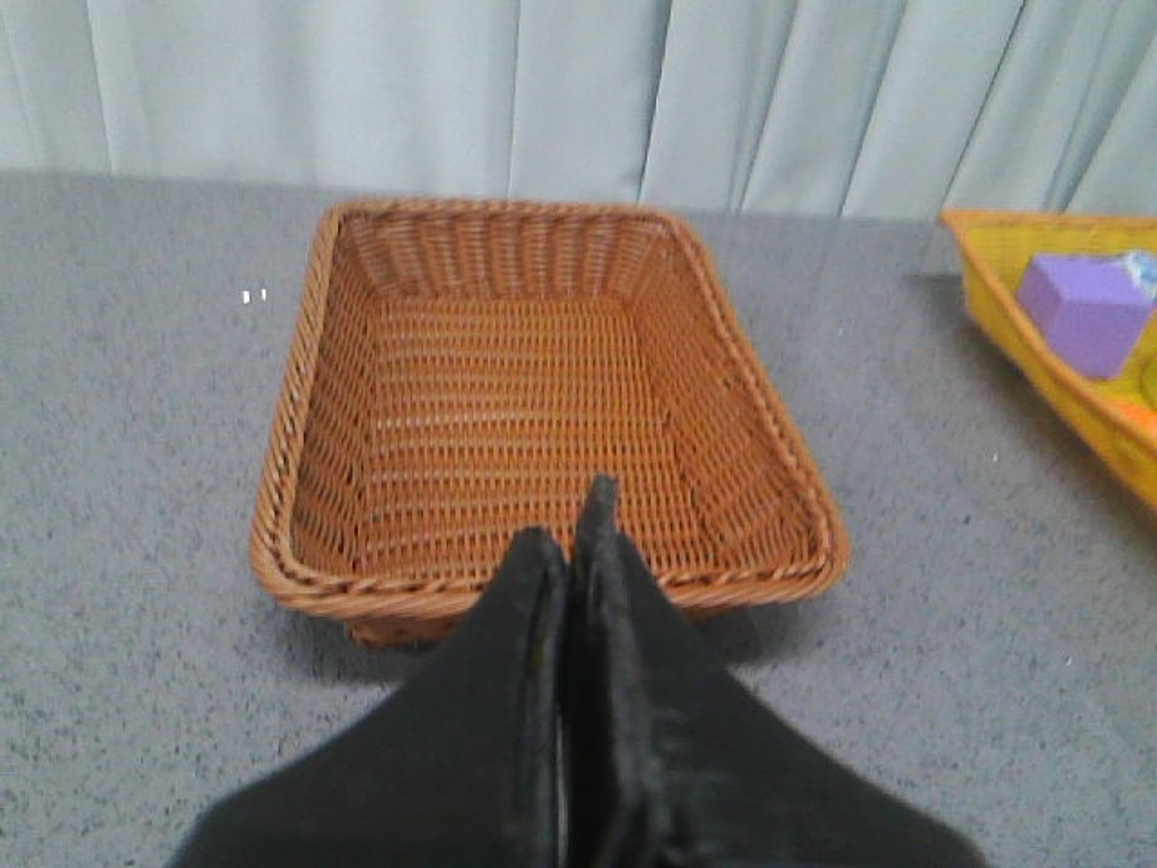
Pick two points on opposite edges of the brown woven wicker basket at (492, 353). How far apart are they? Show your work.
Real size ≈ 24.3 cm
Edges: (272, 432), (771, 385)
Size in the image = √((771 − 272)² + (432 − 385)²) = 501 px
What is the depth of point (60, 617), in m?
0.380
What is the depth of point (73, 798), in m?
0.321
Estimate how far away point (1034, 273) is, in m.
0.604
